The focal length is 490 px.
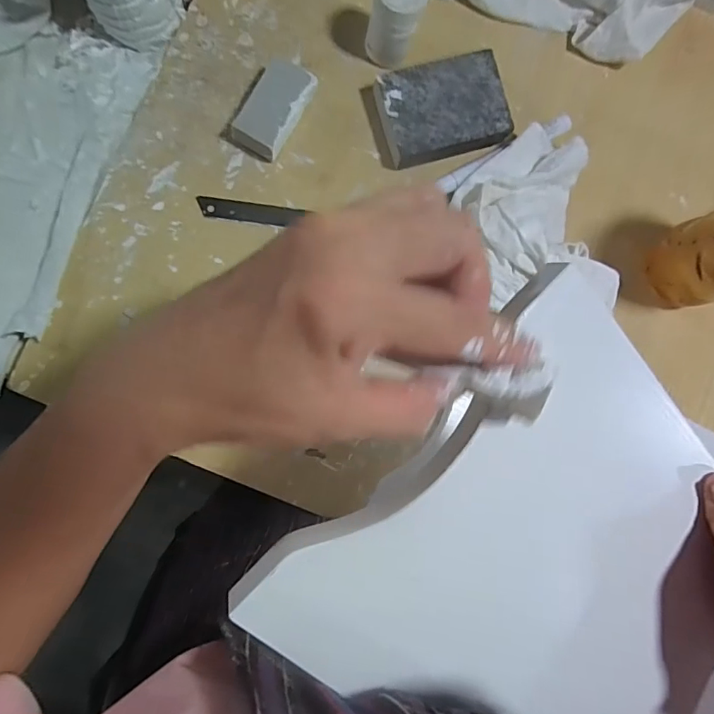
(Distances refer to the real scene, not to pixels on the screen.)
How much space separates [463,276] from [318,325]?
59 millimetres

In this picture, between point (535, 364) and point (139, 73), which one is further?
point (139, 73)

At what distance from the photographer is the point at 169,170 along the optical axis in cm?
38.4

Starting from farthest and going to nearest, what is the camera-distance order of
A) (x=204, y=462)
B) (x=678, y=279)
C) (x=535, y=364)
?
(x=678, y=279) > (x=204, y=462) > (x=535, y=364)

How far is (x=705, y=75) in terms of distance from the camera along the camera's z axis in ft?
1.497

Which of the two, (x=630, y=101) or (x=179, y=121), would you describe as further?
(x=630, y=101)

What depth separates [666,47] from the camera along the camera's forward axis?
43.9 cm

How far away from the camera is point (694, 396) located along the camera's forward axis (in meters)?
0.437

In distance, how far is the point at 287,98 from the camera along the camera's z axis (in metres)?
0.377

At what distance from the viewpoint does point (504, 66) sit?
428 millimetres

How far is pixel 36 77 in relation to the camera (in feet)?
1.269

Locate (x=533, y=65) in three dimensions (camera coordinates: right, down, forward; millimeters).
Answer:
(152, -252, 431)

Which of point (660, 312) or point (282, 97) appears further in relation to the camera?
point (660, 312)

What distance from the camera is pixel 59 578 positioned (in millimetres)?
202

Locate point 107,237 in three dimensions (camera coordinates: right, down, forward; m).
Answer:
(-0.192, -0.091, 0.375)

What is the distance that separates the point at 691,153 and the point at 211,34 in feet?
1.422

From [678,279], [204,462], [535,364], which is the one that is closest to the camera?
[535,364]

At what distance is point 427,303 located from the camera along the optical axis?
0.149 m

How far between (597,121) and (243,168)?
0.308 metres

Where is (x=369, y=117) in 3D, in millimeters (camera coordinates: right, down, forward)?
(10, -198, 411)

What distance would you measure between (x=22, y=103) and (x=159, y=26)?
0.123 metres

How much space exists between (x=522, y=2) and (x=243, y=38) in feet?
0.777

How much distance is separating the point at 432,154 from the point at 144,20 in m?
0.238
